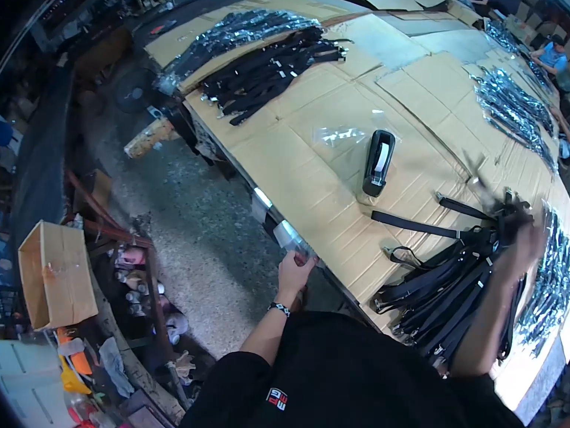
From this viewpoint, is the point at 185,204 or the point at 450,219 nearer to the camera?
the point at 450,219

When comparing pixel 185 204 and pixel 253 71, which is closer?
pixel 253 71

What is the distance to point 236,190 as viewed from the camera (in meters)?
1.562

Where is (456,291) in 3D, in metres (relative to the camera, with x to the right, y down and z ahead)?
(0.480, 0.221, 0.484)

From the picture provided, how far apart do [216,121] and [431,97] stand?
2.892ft

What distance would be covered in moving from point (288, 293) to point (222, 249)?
1.007 meters

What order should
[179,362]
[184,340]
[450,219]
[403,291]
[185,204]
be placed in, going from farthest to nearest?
[185,204]
[184,340]
[179,362]
[450,219]
[403,291]

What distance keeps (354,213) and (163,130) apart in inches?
35.25

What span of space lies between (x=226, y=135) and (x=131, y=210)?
1351 mm

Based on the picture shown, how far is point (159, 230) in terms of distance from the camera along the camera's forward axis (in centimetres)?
150.3

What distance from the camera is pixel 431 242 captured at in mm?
575

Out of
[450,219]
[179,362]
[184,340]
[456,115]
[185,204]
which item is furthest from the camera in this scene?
[185,204]

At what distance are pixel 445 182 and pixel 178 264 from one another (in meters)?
1.555

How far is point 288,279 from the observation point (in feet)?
1.731

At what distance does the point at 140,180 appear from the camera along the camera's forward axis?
5.290 feet

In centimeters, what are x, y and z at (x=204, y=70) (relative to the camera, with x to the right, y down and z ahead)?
(-32.6, -55.3, 72.0)

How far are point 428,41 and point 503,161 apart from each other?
833 millimetres

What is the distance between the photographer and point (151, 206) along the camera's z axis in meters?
1.560

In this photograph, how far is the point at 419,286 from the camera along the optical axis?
52.3 cm

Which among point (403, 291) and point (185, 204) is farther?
point (185, 204)

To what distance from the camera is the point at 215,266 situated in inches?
55.30

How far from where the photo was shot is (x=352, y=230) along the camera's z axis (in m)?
0.602

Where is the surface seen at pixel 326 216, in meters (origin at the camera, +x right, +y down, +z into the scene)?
(0.112, 0.006, 0.618)
